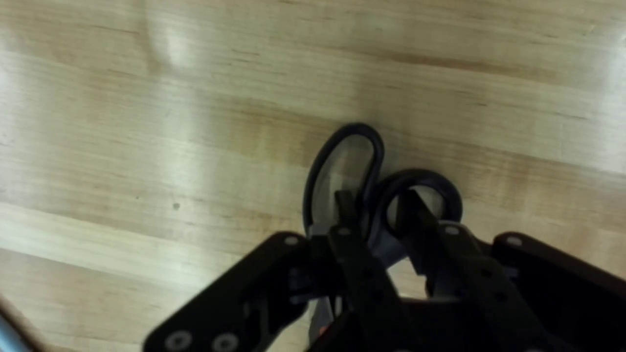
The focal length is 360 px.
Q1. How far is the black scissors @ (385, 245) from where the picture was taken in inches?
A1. 6.8in

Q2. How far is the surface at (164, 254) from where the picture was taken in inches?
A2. 7.4in

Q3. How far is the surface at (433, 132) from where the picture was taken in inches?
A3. 6.5in

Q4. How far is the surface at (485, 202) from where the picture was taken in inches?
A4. 6.7in

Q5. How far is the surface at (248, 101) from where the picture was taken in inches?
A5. 6.7in

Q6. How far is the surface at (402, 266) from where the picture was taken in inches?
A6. 7.1in

